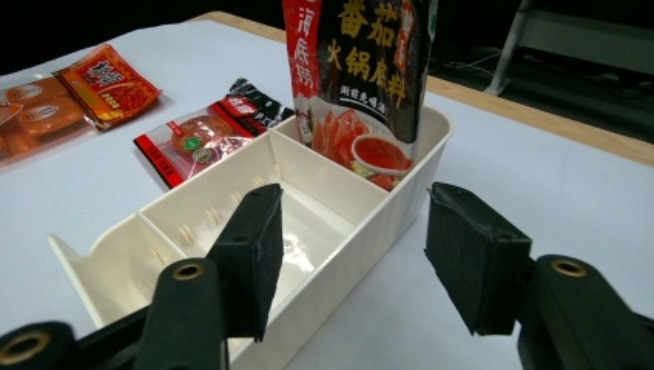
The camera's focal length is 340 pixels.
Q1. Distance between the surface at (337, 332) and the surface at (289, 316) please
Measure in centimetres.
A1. 8.2 centimetres

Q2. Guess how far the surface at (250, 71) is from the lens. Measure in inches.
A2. 19.0 inches

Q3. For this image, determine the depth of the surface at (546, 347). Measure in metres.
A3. 0.061 metres

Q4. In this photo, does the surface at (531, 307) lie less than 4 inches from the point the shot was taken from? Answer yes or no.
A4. Yes

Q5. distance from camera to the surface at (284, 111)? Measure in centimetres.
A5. 38.2 centimetres

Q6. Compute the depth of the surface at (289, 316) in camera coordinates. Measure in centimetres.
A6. 15.5 centimetres

